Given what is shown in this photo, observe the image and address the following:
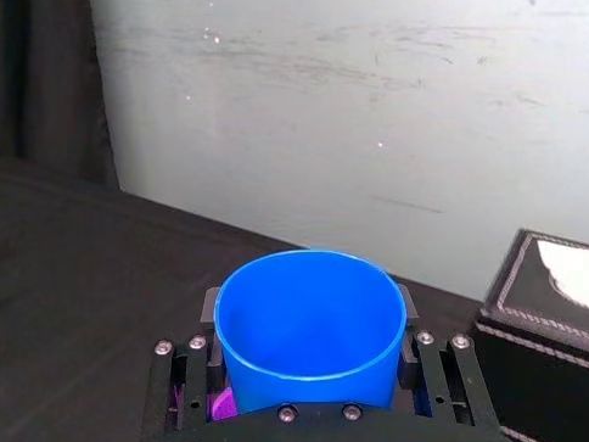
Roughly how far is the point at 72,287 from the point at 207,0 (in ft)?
1.820

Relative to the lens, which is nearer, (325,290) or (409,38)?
(325,290)

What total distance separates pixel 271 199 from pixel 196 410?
2.488 feet

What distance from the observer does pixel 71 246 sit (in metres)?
0.552

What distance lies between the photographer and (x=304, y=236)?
2.911ft

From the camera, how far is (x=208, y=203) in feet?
3.270

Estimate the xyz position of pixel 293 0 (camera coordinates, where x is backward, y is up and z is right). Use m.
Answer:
(-0.714, 0.336, -0.001)

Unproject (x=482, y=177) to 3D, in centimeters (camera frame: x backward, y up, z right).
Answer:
(-66.8, 6.1, 25.9)

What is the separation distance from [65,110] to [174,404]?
2.835 ft

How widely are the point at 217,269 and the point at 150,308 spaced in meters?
0.084

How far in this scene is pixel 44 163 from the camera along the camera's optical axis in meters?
0.895

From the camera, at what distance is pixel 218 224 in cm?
59.4

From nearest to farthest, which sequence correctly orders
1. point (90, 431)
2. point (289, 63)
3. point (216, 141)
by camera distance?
point (90, 431)
point (289, 63)
point (216, 141)

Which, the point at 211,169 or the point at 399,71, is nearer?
the point at 399,71

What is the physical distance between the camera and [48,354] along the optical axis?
393 mm

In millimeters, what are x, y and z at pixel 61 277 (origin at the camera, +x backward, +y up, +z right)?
(-495, -59, -245)

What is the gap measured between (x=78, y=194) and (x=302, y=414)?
647 mm

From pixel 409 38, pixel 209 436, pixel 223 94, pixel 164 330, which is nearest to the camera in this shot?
pixel 209 436

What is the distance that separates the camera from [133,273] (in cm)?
50.2

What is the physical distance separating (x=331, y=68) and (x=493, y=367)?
21.08 inches

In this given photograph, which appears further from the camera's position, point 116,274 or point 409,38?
point 409,38

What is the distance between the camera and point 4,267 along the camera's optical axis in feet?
1.678

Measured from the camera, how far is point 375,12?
0.656 m
